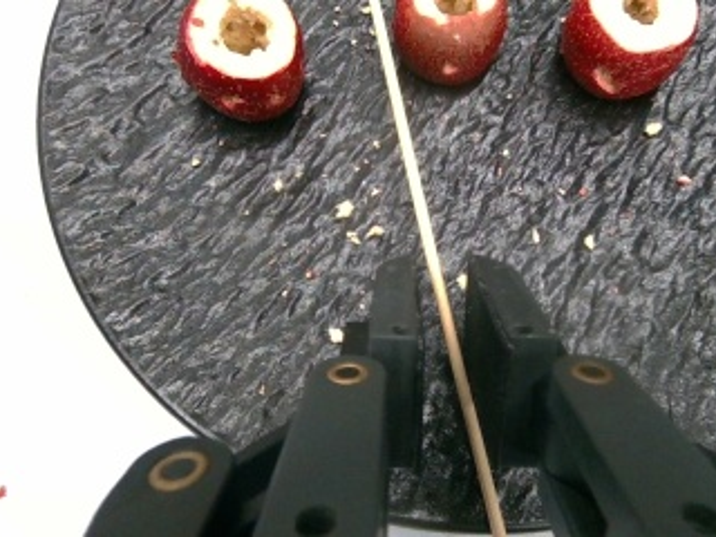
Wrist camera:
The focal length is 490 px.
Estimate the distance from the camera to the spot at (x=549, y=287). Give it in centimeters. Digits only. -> 11.5
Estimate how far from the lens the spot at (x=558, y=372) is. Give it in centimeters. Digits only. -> 6.6
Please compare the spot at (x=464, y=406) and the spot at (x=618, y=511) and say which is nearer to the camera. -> spot at (x=618, y=511)
